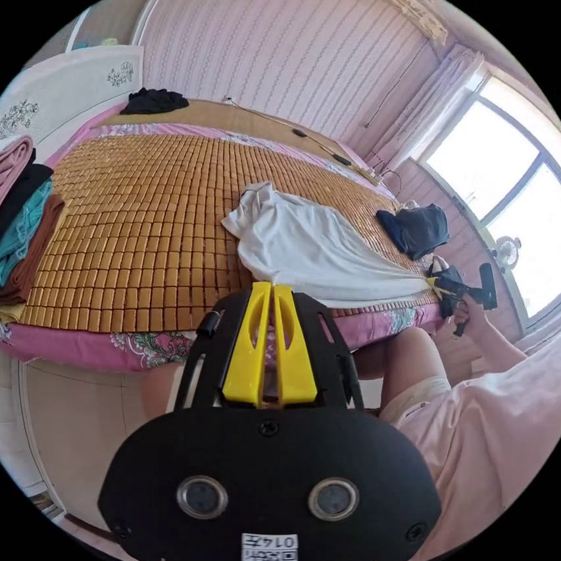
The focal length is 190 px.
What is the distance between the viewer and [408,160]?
1.665 m

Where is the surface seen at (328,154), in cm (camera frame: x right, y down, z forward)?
(39.9, -103.2, 129.9)

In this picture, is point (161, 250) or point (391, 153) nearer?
point (161, 250)

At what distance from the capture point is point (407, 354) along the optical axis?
499mm

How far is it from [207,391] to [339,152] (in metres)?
2.022

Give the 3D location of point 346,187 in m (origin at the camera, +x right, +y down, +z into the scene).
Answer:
(0.414, -0.580, 1.031)

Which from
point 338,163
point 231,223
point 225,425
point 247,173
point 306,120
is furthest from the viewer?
point 306,120

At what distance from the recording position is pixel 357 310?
1.717 ft

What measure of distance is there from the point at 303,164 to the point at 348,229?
22.44 inches

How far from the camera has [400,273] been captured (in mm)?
712

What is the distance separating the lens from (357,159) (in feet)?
5.462

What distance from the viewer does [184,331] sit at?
321 mm

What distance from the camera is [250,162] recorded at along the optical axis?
731mm

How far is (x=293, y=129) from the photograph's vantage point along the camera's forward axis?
4.413 feet

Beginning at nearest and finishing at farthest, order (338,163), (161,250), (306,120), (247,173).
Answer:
(161,250)
(247,173)
(338,163)
(306,120)

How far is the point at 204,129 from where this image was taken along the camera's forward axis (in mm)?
795

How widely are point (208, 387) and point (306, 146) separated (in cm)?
157.4

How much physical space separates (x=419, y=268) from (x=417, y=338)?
56.1cm

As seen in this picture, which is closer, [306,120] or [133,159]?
[133,159]

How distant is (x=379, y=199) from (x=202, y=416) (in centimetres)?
152.1

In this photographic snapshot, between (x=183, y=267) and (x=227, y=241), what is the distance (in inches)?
5.29

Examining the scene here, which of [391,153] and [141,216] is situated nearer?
[141,216]

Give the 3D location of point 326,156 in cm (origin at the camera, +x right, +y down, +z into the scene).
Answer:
(36.7, -98.1, 125.4)
